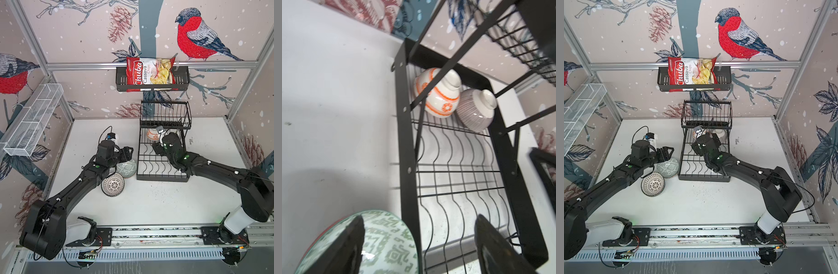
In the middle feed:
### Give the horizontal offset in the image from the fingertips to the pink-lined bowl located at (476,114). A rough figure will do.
The lateral move that lines the hand up with the pink-lined bowl located at (476,114) is 138 mm right.

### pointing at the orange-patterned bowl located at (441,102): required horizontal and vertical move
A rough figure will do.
The gripper is lined up with the orange-patterned bowl located at (441,102) once it moves 51 mm right and 1 mm up.

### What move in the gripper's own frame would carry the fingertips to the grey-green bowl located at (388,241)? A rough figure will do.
The hand-frame displacement from the fingertips to the grey-green bowl located at (388,241) is 36 mm left, 110 mm down and 54 mm forward.

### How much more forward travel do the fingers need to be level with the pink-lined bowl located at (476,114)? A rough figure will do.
The fingertips would draw level with the pink-lined bowl located at (476,114) after a forward move of 277 mm.

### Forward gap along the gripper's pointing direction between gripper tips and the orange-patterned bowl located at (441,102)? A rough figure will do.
The approach-axis offset between the TCP and the orange-patterned bowl located at (441,102) is 242 mm.

